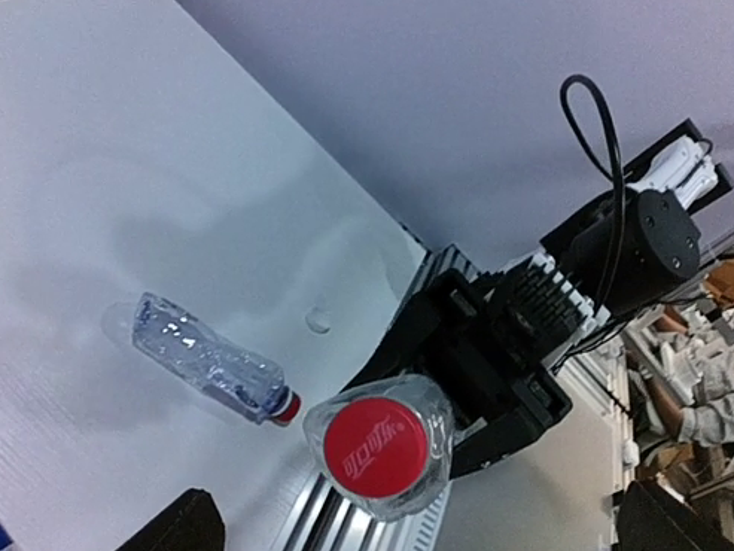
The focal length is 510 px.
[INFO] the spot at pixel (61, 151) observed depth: 486 millimeters
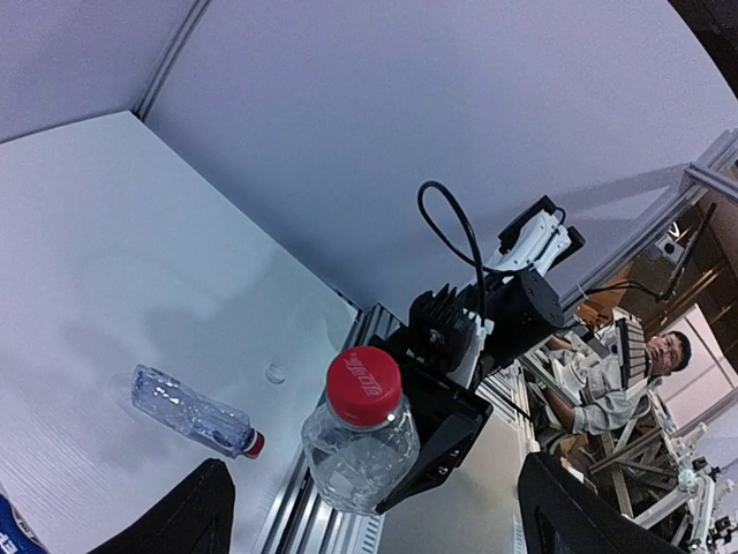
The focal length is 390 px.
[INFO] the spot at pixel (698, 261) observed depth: 3115 millimeters
